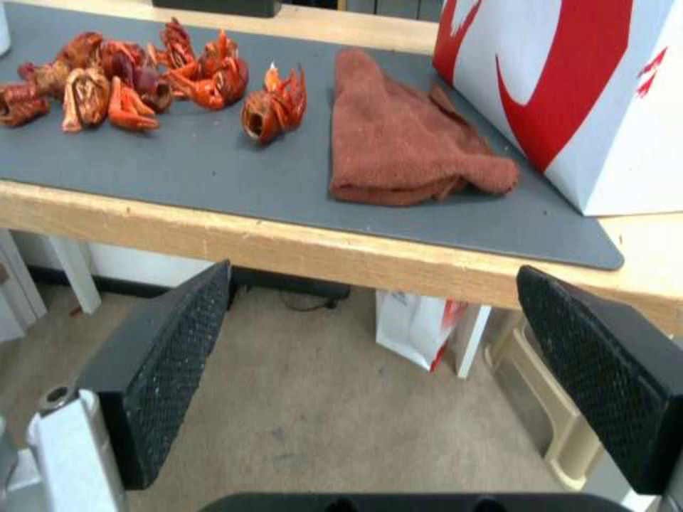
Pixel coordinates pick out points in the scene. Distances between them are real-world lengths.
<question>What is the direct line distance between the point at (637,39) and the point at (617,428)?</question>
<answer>They're about 215 mm apart.</answer>
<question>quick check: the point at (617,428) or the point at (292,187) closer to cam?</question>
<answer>Pretty sure it's the point at (617,428).</answer>
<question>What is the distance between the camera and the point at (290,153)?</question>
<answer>Roughly 276 mm from the viewpoint.</answer>
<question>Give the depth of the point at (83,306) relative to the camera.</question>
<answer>It's 1109 mm away.</answer>
